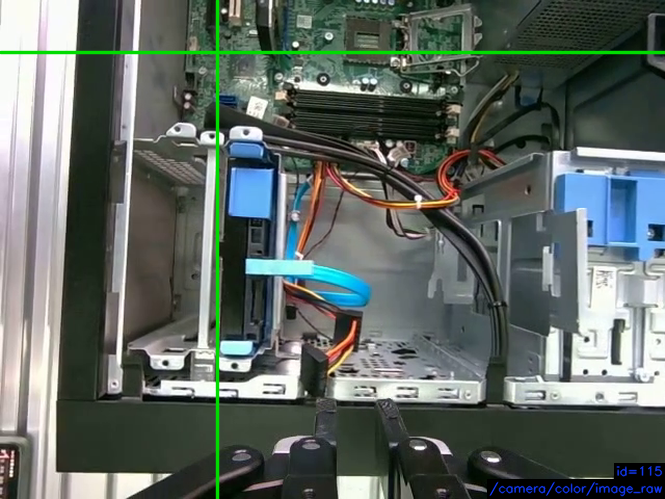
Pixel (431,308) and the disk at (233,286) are 22.1cm apart.
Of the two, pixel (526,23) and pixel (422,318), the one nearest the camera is pixel (526,23).
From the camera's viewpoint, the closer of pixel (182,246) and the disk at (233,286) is the disk at (233,286).
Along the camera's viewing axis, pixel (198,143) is 22.2cm out.
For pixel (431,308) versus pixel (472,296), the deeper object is pixel (431,308).
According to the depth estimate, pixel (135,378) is 20.3cm from the camera.
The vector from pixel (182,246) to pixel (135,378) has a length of 17.8cm.
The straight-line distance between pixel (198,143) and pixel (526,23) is 24.0cm.
